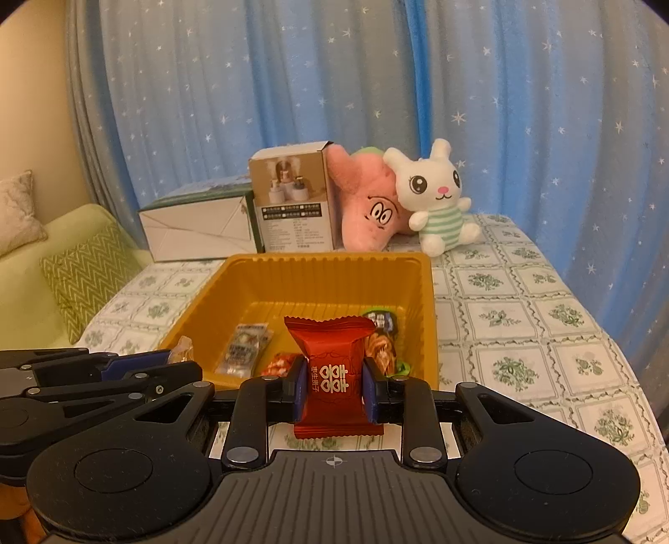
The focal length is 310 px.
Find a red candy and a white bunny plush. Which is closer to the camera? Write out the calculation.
Red candy: at (333, 346), depth ≈ 13.6 cm
White bunny plush: at (428, 186), depth ≈ 45.3 cm
Comparison: 13.6 < 45.3
Closer: red candy
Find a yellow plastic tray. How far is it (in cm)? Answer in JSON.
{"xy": [266, 288], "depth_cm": 43.1}
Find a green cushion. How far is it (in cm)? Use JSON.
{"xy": [87, 274], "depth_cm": 94.5}
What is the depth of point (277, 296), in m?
0.433
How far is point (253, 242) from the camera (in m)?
0.559
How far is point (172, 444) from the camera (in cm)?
5.6
